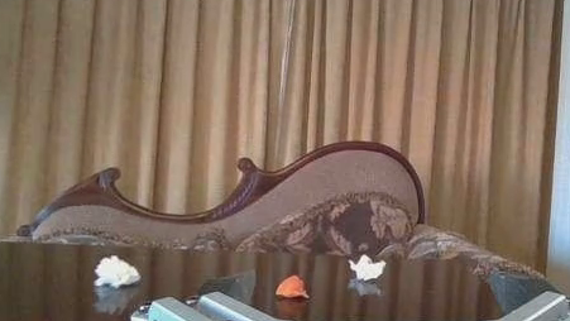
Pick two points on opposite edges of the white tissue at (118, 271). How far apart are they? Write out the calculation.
Real span ≈ 5.9 cm
Edge pixels: (95, 271), (138, 271)
Apparent span = 138 − 95 = 43 px
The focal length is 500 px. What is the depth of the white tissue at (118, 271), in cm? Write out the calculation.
Depth = focal length × real span ÷ apparent span = 500 × 5.9 ÷ 43 = 68.6 cm
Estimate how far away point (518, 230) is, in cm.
293.8
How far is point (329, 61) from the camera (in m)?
2.741
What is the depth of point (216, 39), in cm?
262.9
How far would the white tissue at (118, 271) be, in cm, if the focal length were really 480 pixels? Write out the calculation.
Depth = focal length × real span ÷ apparent span = 480 × 5.9 ÷ 43 = 65.9 cm
